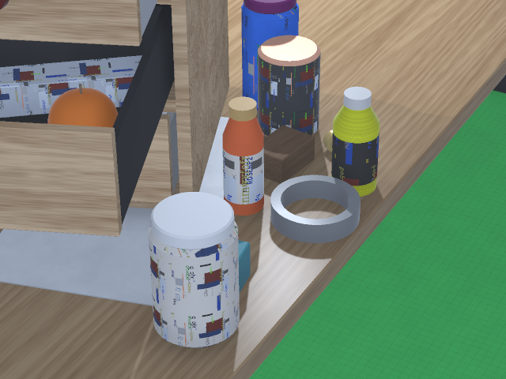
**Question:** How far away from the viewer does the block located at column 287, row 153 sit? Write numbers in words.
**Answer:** one hundred fifty-one centimetres

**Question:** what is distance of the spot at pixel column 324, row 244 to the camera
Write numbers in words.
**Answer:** one hundred forty-two centimetres

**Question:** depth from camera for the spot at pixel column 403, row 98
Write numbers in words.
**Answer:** one hundred sixty-eight centimetres

